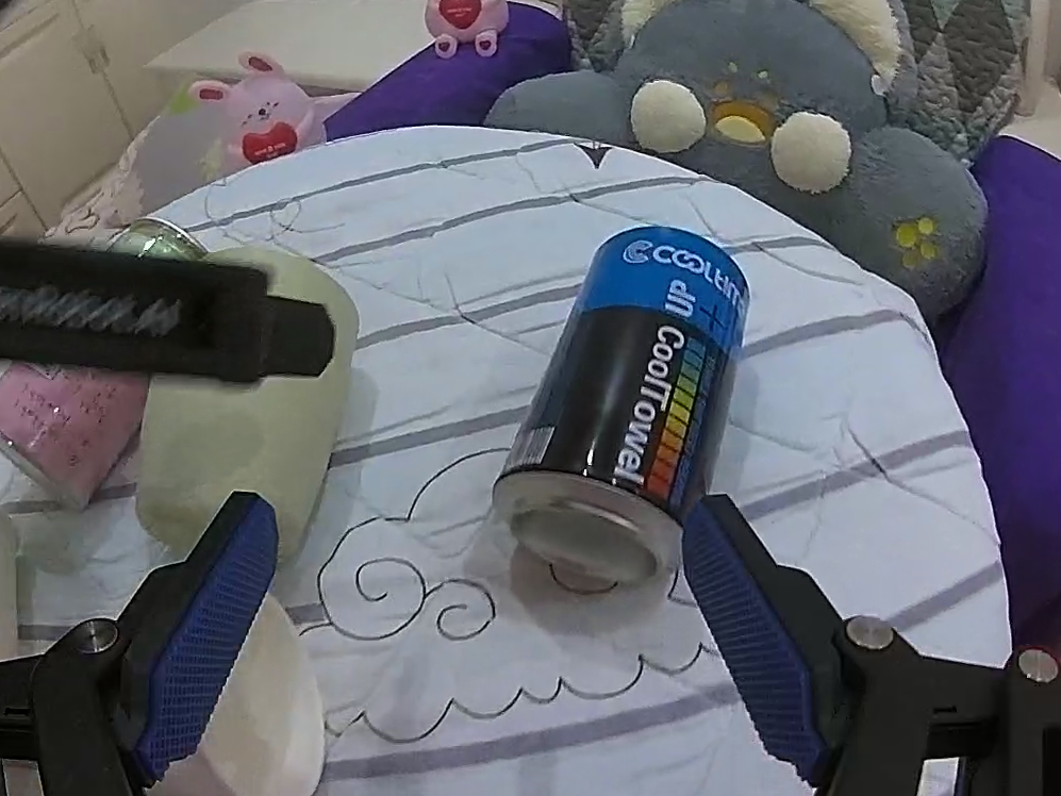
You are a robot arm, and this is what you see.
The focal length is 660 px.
To reach the green cup from the image centre, should the gripper move towards or away from the image's right edge?
away from
If a hook dragged the green cup horizontally until it reached the nearer side edge of the picture, would it move right or left?
left
